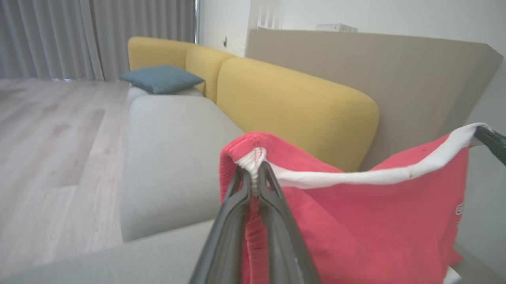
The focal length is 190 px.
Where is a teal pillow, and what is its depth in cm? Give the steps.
Location: (164, 79)
Edge pixels: (122, 79), (203, 79)
Apparent size = 203 - 122 = 81 px
Physical size ~ 62.5 cm
Depth = focal length * physical size / apparent size = 190 * 62.5 / 81 = 146.6 cm
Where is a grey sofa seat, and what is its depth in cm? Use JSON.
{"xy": [182, 130], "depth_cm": 89.1}
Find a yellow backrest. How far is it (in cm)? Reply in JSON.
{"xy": [280, 101], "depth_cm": 83.4}
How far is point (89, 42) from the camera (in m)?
2.56
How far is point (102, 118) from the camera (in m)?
1.71
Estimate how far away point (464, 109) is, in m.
0.62
